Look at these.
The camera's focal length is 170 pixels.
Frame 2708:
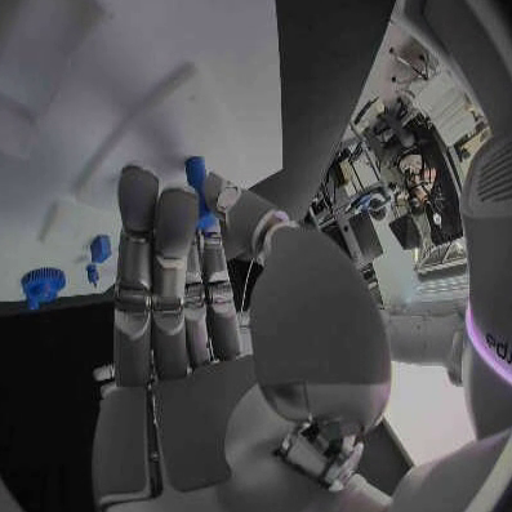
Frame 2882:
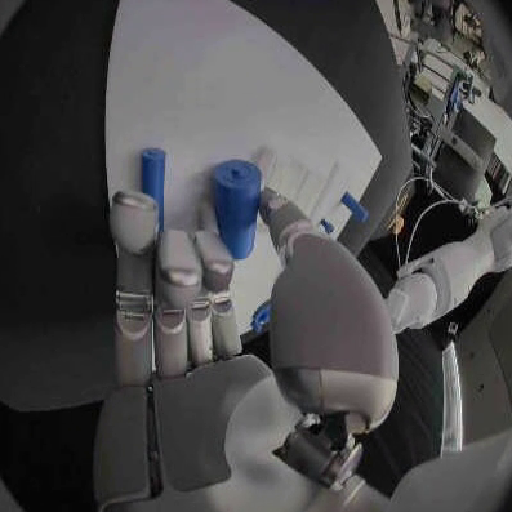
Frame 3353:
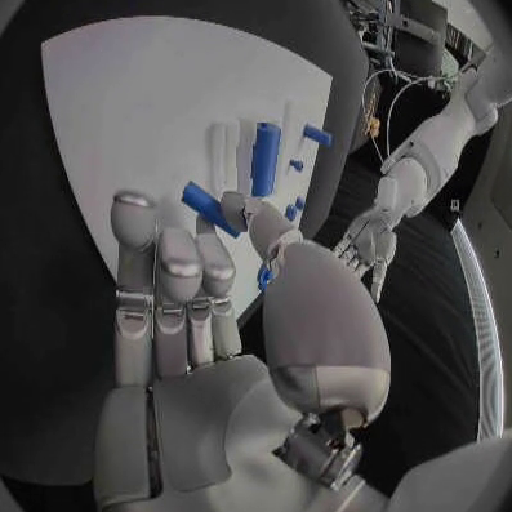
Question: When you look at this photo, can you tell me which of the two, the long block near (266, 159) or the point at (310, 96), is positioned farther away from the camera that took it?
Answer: The point at (310, 96)

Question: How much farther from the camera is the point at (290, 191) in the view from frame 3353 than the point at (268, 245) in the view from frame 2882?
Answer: 9.0 centimetres

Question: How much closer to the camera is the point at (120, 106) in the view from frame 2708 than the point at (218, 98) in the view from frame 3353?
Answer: 5.9 centimetres

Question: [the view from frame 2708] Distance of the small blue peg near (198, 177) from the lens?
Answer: 11.8 centimetres

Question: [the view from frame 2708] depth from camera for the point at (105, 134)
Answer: 6.7 centimetres

